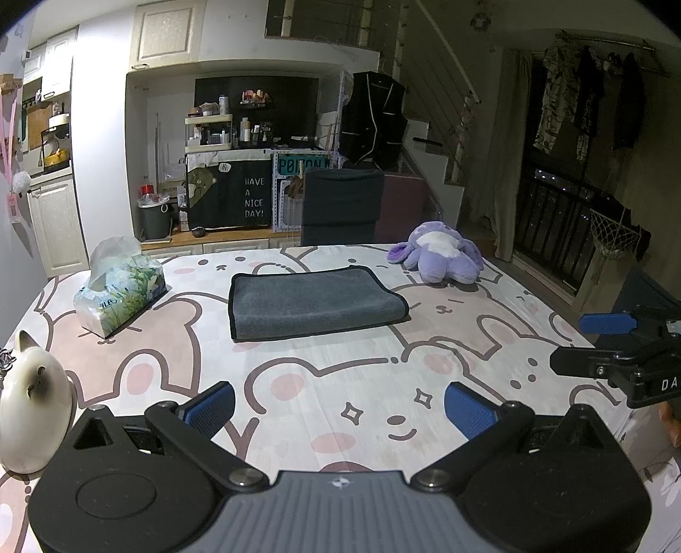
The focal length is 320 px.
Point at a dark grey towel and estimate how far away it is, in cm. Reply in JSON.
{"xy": [301, 304], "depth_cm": 54.7}
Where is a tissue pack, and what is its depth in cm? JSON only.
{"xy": [126, 279], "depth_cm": 45.4}
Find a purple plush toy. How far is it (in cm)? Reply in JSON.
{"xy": [441, 252], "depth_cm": 67.5}
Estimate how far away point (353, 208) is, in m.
1.39
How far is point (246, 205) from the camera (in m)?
2.10
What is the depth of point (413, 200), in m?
2.12
